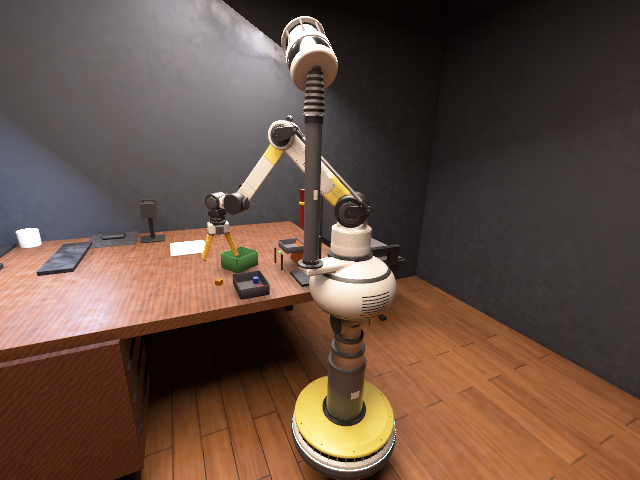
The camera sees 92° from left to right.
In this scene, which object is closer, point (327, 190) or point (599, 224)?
point (327, 190)

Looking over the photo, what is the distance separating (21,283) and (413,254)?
311.8 cm

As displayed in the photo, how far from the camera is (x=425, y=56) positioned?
109.15 inches

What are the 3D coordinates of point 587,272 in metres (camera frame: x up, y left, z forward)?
(-0.213, -1.753, 2.025)

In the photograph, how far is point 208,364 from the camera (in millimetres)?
2034

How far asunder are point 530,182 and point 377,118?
1.316 m

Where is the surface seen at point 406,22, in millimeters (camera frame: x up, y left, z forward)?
(1832, -729, 2603)

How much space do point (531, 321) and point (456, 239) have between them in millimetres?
910

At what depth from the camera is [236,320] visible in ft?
8.333

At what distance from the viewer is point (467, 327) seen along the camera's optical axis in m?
2.541

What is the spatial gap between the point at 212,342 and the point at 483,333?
210.0 centimetres

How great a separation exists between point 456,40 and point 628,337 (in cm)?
258.9

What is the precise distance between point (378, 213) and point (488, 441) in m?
1.979

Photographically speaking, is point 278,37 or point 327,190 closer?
point 327,190

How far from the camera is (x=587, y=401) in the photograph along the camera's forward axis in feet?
5.996

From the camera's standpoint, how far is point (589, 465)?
4.777ft

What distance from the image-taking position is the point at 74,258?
63.78 inches

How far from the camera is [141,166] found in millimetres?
2083

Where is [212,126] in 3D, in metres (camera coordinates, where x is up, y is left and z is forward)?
(0.808, 0.765, 2.198)

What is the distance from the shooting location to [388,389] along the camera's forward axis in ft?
6.141

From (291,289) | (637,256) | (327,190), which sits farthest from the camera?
(637,256)

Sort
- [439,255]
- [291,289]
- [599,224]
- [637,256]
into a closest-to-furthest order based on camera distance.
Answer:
[291,289] < [637,256] < [599,224] < [439,255]

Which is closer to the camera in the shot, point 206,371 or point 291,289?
point 291,289
